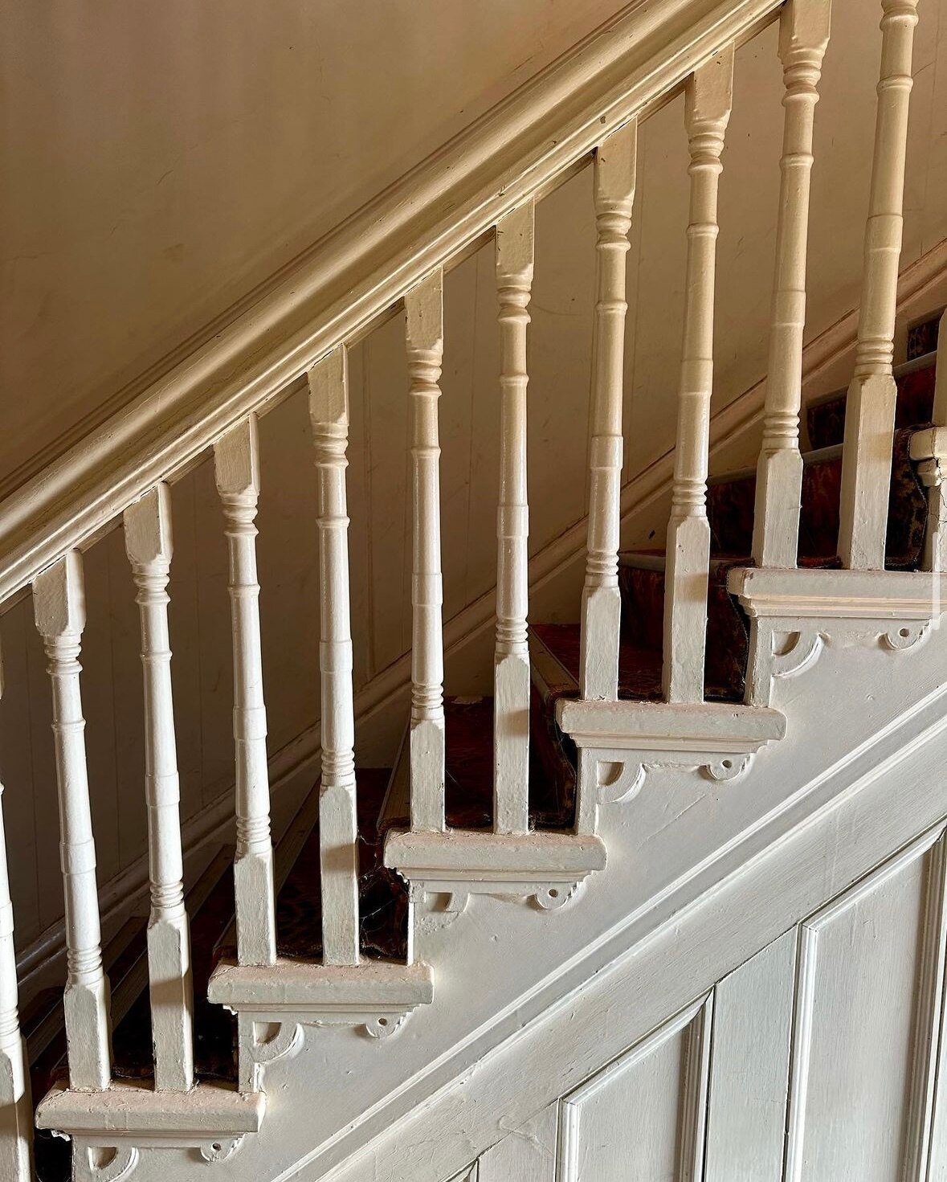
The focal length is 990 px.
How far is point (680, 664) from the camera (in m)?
1.349
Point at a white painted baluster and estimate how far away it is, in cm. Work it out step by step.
Position in the image: (696, 386)
Edges: (683, 697), (711, 59)
Apparent size = √((711 - 683)² + (697 - 59)²) = 639 px
Actual size ≈ 85.0 cm
Depth = focal length · actual size / apparent size = 990 · 85.0 / 639 = 131.7 cm
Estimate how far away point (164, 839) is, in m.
1.352
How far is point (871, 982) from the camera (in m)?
1.528
